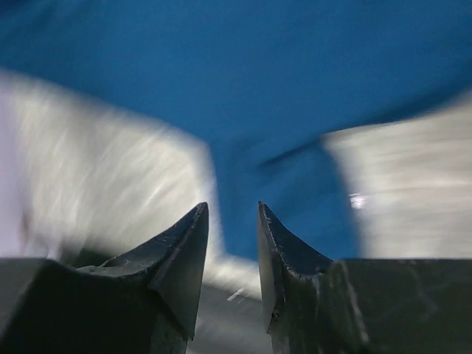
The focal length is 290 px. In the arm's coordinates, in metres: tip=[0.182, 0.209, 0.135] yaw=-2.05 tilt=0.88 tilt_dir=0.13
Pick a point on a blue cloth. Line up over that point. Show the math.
Blue cloth: at (258, 77)
Spot straight below the gripper: (320, 173)
Error right in the picture ≈ -0.060 m
Error up in the picture ≈ 0.084 m
Picture right, in the arm's axes = (cos(yaw), sin(yaw)) = (cos(-2.05), sin(-2.05)) = (-0.461, -0.887)
Picture up, in the arm's axes = (-sin(yaw), cos(yaw)) = (0.887, -0.461)
Move = error right · picture right + error up · picture up = -0.060 · (-0.461, -0.887) + 0.084 · (0.887, -0.461) = (0.102, 0.014) m
Target = tip + move = (0.182, 0.209) + (0.102, 0.014) = (0.284, 0.223) m
Distance to move = √(0.102² + 0.014²) = 0.103 m
Lined up to begin with (within 0.02 m)? 0.103 ≥ 0.02, so no
